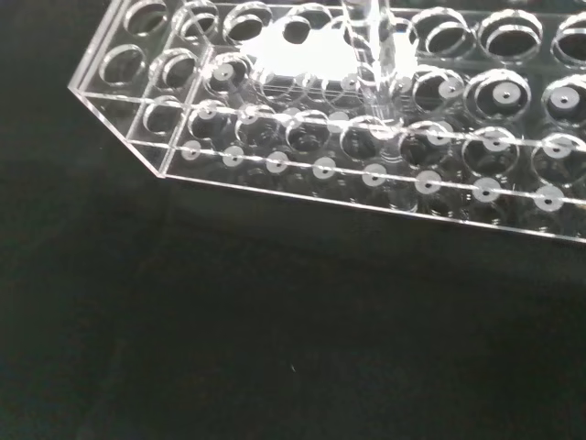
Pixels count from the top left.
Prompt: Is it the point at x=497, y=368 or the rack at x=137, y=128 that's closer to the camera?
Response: the point at x=497, y=368

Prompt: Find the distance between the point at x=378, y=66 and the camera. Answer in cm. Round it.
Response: 21 cm

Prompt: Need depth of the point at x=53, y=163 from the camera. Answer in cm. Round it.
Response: 31 cm

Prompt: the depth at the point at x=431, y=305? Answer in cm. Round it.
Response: 22 cm

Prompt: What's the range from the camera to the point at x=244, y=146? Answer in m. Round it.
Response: 0.27 m

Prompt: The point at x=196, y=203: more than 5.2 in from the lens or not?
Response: yes

